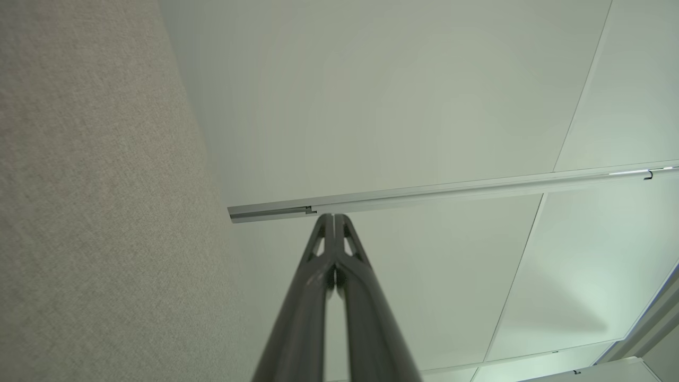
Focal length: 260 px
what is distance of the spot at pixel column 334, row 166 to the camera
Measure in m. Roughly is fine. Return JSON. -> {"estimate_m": 0.72}
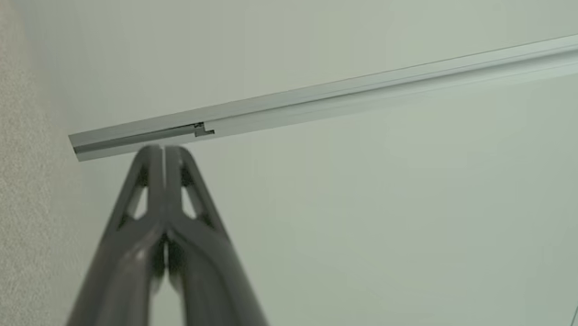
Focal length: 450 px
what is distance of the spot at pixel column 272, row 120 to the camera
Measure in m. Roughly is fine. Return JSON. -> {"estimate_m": 0.80}
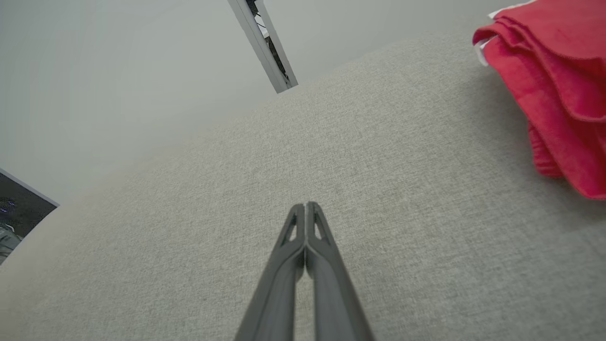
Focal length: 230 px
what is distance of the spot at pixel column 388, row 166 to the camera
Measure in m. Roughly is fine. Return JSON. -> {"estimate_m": 0.17}
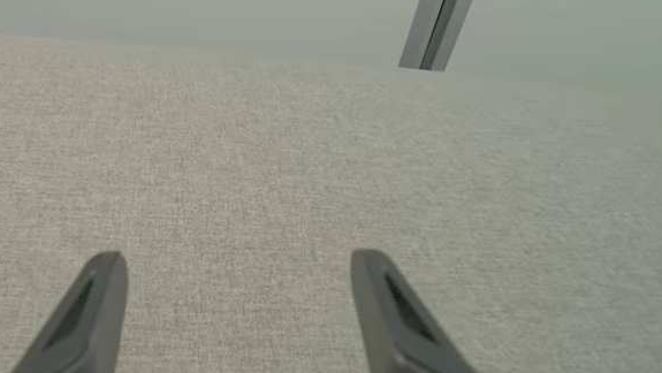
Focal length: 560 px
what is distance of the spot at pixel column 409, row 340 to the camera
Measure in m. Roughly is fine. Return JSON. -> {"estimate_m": 0.08}
